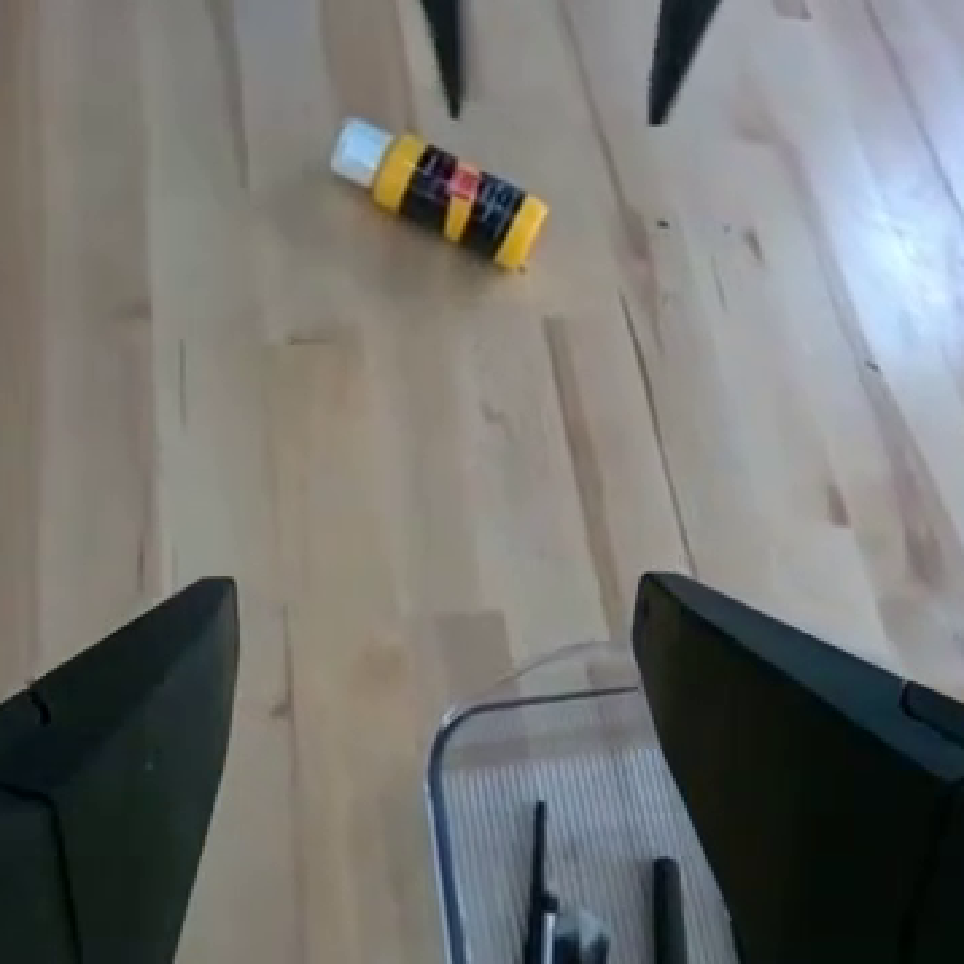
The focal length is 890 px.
Q1. Give the true size of the yellow paint bottle along its longest axis. Give it in m.
A1. 0.100 m.

Q2. How far off is the yellow paint bottle from whoever took this picture (m)?
A2. 0.394 m.

Q3. How much jaw opening does the yellow paint bottle require (m)?
A3. 0.032 m.

Q4. Camera distance of the cap at column 364, row 141 (m)?
A4. 0.399 m.

